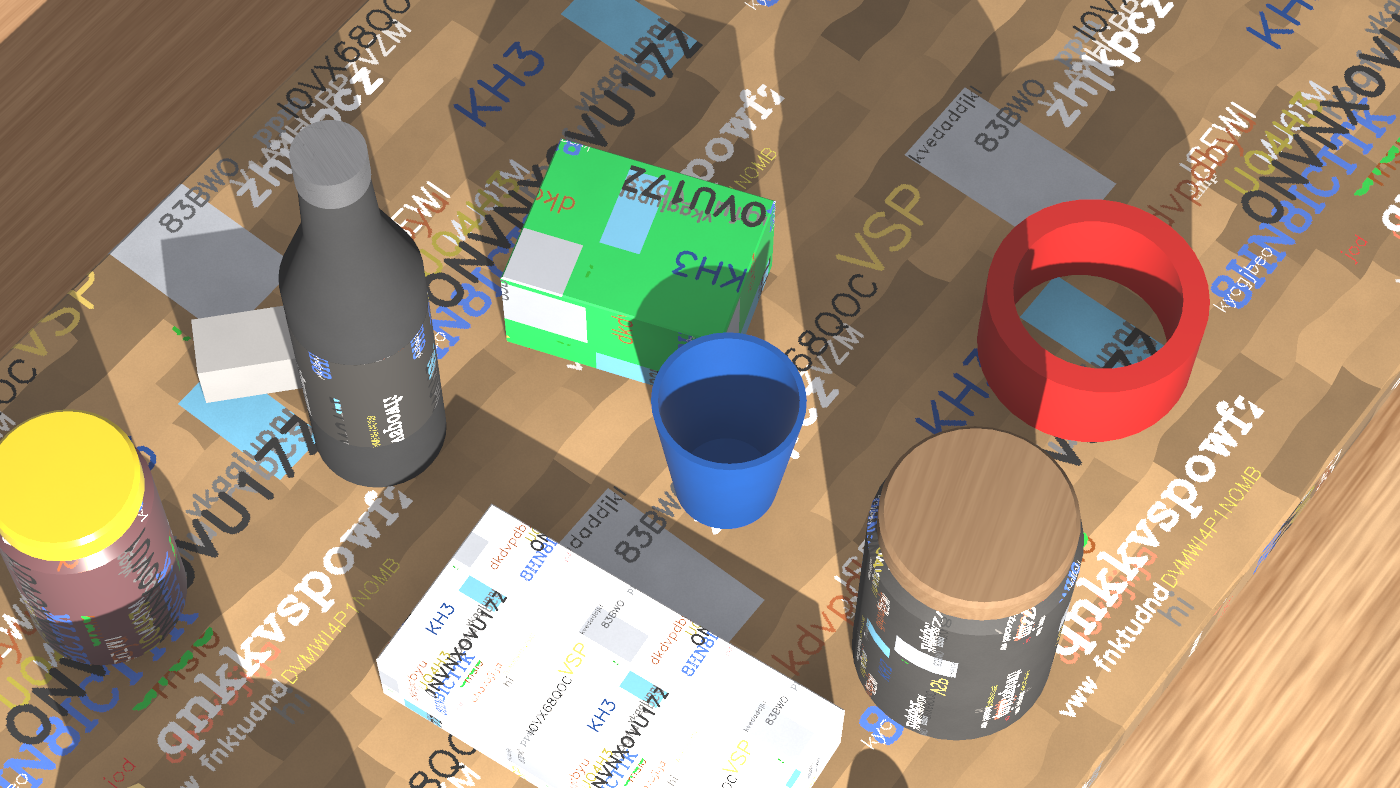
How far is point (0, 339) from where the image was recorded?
68.23 inches

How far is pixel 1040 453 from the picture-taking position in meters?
1.186

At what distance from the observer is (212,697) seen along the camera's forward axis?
1.283 m

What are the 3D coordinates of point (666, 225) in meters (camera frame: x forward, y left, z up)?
(1.328, 0.015, 0.075)

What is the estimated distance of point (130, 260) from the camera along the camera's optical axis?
138.5 cm

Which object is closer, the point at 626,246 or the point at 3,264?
the point at 626,246

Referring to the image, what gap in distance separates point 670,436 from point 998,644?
6.77 inches

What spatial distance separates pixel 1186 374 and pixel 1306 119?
173 millimetres

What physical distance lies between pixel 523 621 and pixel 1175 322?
1.081ft

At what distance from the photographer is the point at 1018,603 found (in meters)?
1.157

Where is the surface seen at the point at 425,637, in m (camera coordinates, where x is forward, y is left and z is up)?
(1.254, 0.116, -0.103)

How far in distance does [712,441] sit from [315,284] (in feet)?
0.741

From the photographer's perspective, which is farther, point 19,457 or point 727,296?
point 727,296

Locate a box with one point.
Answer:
(633,262)

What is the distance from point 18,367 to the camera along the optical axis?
4.455 ft

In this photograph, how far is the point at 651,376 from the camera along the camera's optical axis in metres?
1.348

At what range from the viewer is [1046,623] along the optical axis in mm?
1185
